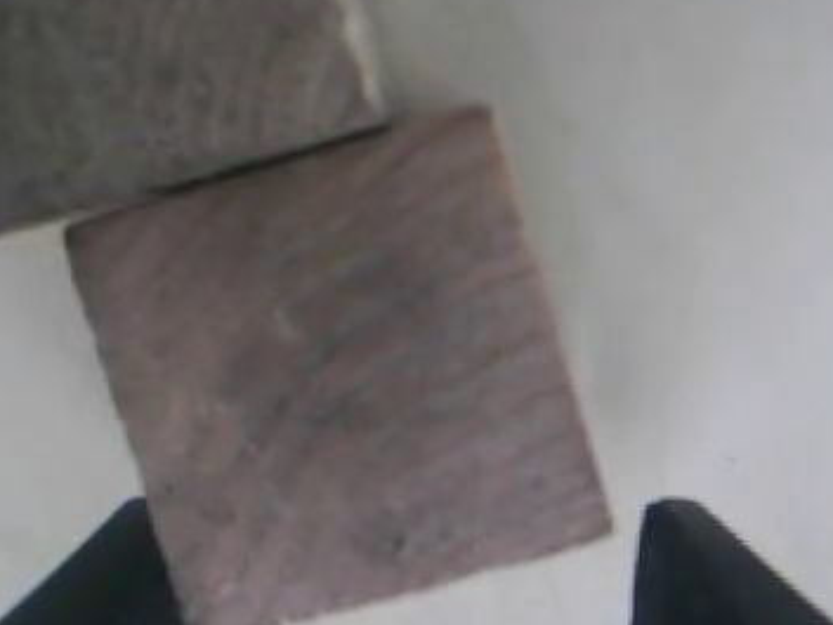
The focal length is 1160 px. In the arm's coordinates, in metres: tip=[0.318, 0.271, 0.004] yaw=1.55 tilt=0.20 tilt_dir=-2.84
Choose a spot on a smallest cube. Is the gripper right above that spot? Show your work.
Smallest cube: pixel (340, 378)
Where the gripper would land: (429, 501)
Error right in the picture ≈ -0.008 m
Error up in the picture ≈ 0.027 m
Picture right, in the arm's axes = (cos(yaw), sin(yaw)) = (cos(1.55), sin(1.55)) = (0.021, 1.000)
Picture up, in the arm's axes = (-sin(yaw), cos(yaw)) = (-1.000, 0.021)
Move = error right × picture right + error up × picture up = -0.008 × (0.021, 1.000) + 0.027 × (-1.000, 0.021) = (-0.027, -0.007) m
Target = tip + move = (0.318, 0.271) + (-0.027, -0.007) = (0.291, 0.264) m
Length of the move = √((-0.027)² + (-0.007)²) = 0.028 m
Lined up (within 0.02 m)? 0.028 ≥ 0.02, so no
